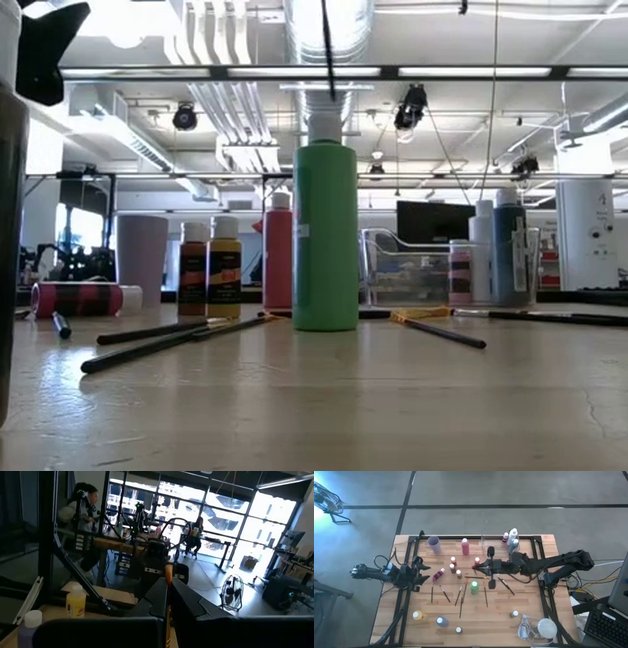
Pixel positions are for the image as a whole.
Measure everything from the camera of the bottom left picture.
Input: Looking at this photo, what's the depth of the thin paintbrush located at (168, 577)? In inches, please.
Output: 4.1 in.
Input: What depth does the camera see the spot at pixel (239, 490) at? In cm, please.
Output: 432.7 cm.
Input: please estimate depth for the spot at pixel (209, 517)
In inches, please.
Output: 177.6 in.
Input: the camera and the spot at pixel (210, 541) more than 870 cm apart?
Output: No.
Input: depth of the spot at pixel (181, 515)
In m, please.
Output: 4.513 m.
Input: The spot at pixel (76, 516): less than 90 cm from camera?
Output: No.
